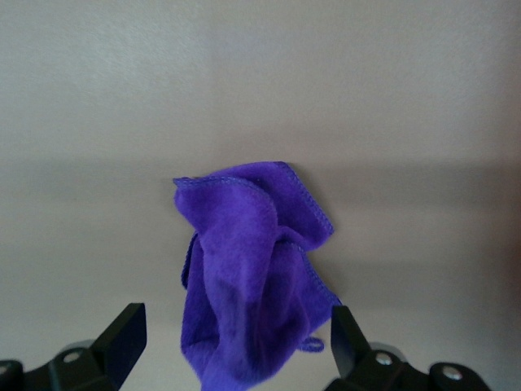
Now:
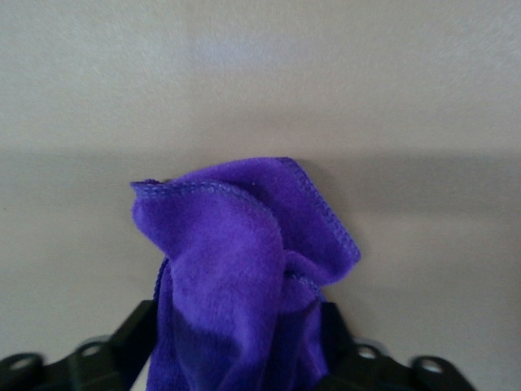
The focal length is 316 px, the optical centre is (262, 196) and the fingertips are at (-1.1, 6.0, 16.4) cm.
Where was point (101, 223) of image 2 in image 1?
[146, 209]
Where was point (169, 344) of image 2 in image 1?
[199, 293]
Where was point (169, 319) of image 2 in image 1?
[199, 276]
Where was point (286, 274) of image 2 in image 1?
[281, 241]
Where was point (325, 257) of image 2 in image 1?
[308, 231]
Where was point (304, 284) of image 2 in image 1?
[294, 248]
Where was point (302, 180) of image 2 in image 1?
[292, 177]
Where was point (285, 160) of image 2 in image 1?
[280, 163]
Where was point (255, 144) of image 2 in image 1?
[259, 152]
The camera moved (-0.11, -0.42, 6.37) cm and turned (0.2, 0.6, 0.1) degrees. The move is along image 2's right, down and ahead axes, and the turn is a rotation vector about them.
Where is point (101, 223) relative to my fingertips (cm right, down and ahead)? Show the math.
Match in image 1: (146, 209)
Lens distortion: small
With the camera's turn undone = (146, 209) rotated by (-0.2, -0.6, -0.1) degrees = (142, 210)
Parallax in x = 142 - 101 = 41 px
Pixels from centre = 142 - 262 = -120 px
Depth = (focal length * move right - pixels from centre * move ahead) / parallax = (316 * (-0.11) - (-120) * 6.37) / 41 = (-34.76 - (-764.4)) / 41 = 729.64 / 41 = 17.8 cm
Right of the camera = (x - centre x) * depth / focal length = (101 - 262) * 17.8 / 316 = -9.1 cm
Down from the camera = (y - centre y) * depth / focal length = (223 - 196) * 17.8 / 316 = 1.5 cm
Offset = (right, down, depth) - fingertips = (-9.1, 1.5, 17.8) - (-1.1, 6.0, 16.4) = (-8.0, -4.5, 1.4) cm
Between the fingers? no
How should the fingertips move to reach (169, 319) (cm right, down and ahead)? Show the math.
Match in image 1: (199, 276)
Lens distortion: small
With the camera's turn undone = (199, 276) rotated by (-0.2, -0.6, -0.1) degrees = (196, 277)
Parallax in y = 277 - 319 = -42 px
Pixels from centre = 277 - 196 = 81 px
Depth = (focal length * move down - pixels from centre * move ahead) / parallax = (316 * (-0.42) - 81 * 6.37) / (-42) = (-132.72 - 515.97) / (-42) = -648.69 / (-42) = 15.4 cm
Right of the camera = (x - centre x) * depth / focal length = (169 - 262) * 15.4 / 316 = -4.5 cm
Down from the camera = (y - centre y) * depth / focal length = (319 - 196) * 15.4 / 316 = 6.0 cm
Offset = (right, down, depth) - fingertips = (-4.5, 6.0, 15.4) - (-1.1, 6.0, 16.4) = (-3.4, 0.0, -1.0) cm
Between the fingers? maybe
